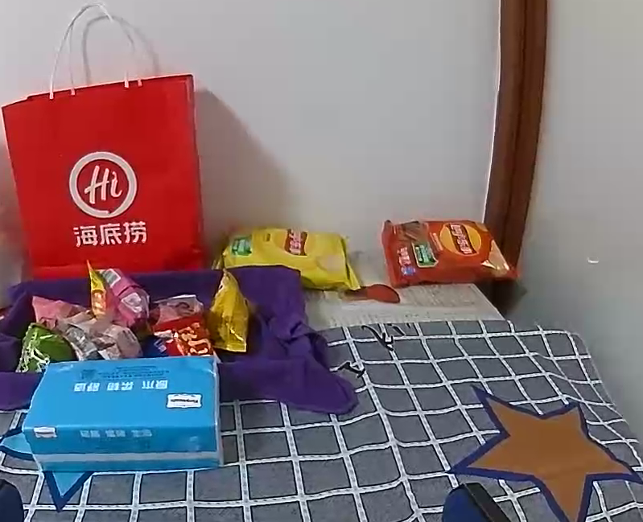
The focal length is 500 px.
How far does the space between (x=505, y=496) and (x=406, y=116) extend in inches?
21.13

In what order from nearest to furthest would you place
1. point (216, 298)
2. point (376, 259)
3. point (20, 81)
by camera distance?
point (216, 298) → point (20, 81) → point (376, 259)

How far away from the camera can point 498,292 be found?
830 mm

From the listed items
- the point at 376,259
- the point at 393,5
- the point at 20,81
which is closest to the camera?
the point at 20,81

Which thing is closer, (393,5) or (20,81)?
(20,81)

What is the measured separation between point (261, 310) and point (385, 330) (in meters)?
0.146

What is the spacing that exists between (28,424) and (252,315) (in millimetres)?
291

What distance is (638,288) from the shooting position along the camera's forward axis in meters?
0.506

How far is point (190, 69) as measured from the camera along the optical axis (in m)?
0.616

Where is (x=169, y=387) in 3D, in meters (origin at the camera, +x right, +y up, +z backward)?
(-0.117, -0.097, -0.362)

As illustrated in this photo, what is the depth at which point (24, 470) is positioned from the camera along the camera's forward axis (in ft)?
1.083

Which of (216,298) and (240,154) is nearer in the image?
(216,298)

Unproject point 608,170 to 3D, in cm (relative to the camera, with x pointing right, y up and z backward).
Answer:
(36.8, 12.8, -55.2)

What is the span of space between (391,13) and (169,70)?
315mm

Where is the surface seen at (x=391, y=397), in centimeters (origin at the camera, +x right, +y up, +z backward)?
(6.8, -12.6, -45.3)

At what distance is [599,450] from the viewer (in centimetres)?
39.2

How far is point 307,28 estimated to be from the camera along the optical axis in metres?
0.627

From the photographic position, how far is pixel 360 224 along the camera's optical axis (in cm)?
76.2

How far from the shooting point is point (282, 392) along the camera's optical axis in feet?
1.441

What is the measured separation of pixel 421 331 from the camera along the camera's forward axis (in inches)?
21.90

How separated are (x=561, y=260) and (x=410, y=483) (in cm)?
44.9

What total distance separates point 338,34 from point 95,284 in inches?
17.97

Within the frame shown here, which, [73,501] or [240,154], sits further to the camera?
[240,154]
